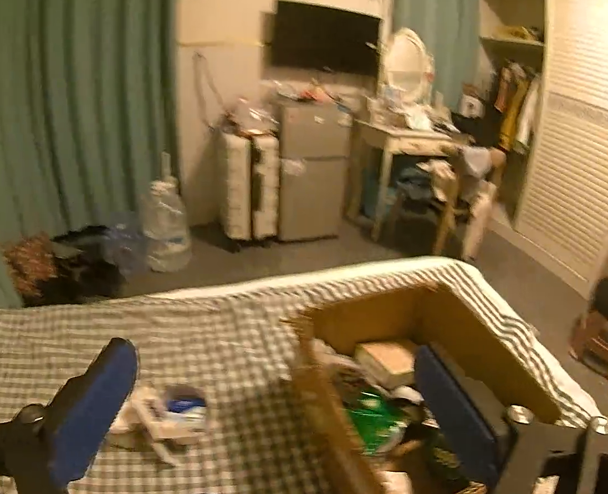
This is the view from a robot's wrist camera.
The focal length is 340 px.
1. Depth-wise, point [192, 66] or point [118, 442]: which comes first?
point [118, 442]
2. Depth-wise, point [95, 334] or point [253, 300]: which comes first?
point [95, 334]
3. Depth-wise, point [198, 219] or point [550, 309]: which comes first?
point [550, 309]
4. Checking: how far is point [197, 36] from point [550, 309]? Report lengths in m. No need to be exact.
roughly 2.6 m
